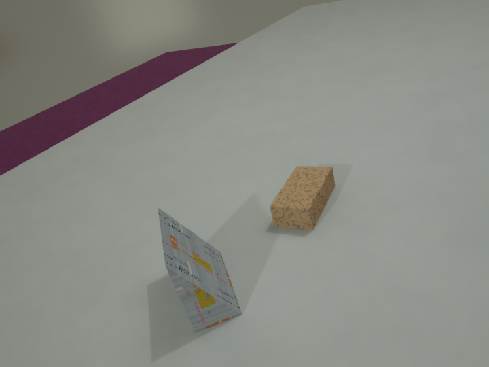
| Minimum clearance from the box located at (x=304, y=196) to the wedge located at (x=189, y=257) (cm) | 5.4 cm |
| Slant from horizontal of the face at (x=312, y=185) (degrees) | 0° |
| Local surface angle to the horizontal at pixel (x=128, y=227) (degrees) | 0° |
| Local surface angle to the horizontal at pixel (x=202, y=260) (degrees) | 61° |
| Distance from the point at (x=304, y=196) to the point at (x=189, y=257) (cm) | 11.8 cm |
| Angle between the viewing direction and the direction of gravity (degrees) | 61° |
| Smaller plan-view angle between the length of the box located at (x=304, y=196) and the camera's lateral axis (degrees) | 63° |
